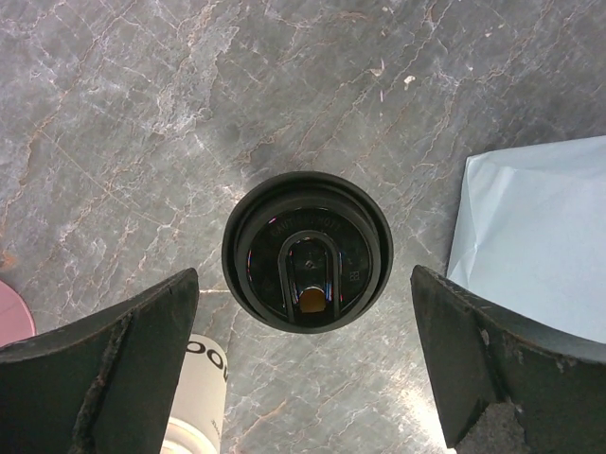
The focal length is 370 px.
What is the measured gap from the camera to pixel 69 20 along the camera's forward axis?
257 mm

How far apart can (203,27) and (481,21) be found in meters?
0.200

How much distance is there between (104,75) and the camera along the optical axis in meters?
0.267

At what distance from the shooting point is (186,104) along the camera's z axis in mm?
275

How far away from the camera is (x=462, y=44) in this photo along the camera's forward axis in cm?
27.0

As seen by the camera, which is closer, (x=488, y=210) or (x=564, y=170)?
(x=564, y=170)

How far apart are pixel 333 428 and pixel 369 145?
0.273 m

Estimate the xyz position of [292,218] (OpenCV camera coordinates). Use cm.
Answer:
(-0.8, -0.4, 17.6)

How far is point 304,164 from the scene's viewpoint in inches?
11.43

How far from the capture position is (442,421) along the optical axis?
0.116 meters

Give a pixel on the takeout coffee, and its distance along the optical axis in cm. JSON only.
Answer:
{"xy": [305, 250], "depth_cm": 18.2}

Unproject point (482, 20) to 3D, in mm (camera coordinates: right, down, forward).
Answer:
(126, -151, 266)

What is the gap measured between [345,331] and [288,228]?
0.611ft

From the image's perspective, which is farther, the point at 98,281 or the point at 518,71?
the point at 98,281

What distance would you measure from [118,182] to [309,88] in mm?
164

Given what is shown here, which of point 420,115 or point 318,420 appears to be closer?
point 420,115

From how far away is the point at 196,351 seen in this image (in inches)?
11.82

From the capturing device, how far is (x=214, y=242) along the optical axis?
30.5 cm
